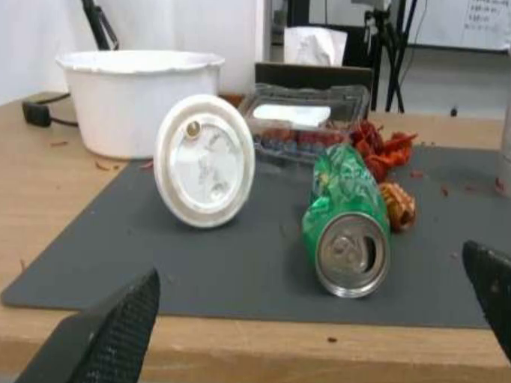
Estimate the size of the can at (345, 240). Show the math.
Physical size: about 13.3 cm
Edges: (345, 144), (345, 297)
Size in pixels = 297 - 144 = 153 px
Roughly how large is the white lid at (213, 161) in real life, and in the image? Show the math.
Physical size: about 8.9 cm
Edges: (153, 161), (254, 161)
Size in pixels = 254 - 153 = 101 px
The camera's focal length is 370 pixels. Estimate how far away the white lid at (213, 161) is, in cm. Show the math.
Distance from the camera = focal length * physical size / size in pixels = 370 * 8.9 / 101 = 32.6 cm
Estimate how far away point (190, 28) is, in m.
0.753
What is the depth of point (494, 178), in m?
0.504
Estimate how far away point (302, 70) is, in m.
0.695
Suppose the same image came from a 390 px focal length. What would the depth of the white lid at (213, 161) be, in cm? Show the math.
Distance from the camera = focal length * physical size / size in pixels = 390 * 8.9 / 101 = 34.4 cm
